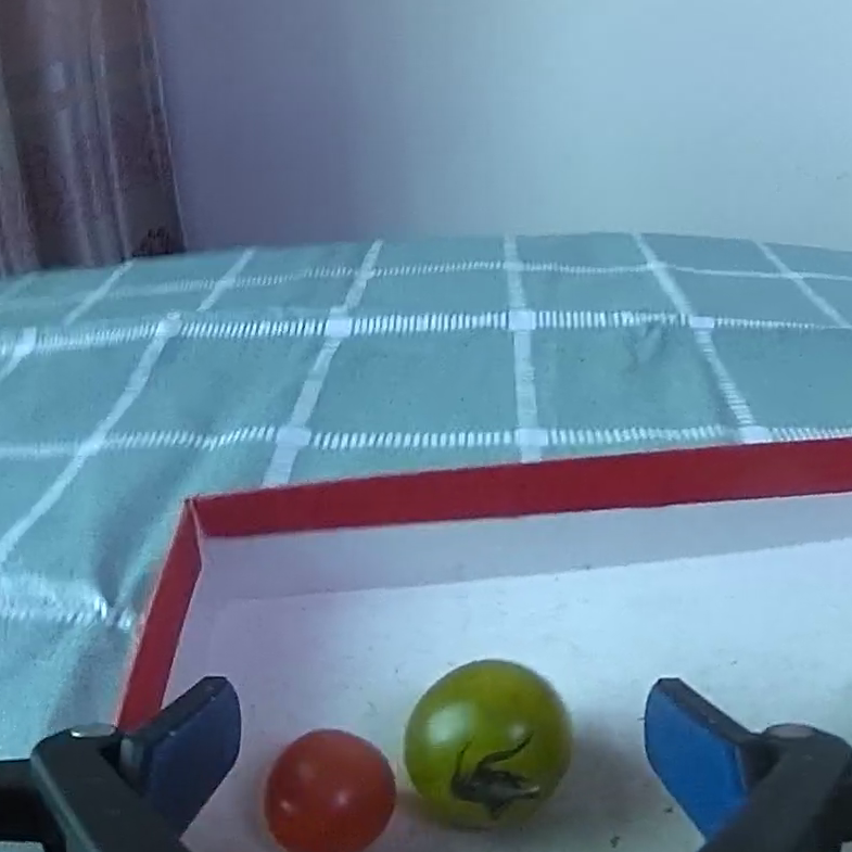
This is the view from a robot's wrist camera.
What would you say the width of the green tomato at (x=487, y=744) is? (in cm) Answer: 3.4 cm, roughly.
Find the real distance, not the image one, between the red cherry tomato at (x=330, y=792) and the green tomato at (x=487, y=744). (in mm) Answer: Roughly 32 mm.
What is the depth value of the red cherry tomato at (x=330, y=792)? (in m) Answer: Depth: 0.149 m.
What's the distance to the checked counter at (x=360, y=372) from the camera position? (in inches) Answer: That's 14.2 in.
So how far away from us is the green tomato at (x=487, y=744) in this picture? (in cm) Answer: 15.1 cm from the camera.
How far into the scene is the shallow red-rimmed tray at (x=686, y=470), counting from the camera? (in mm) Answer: About 229 mm.
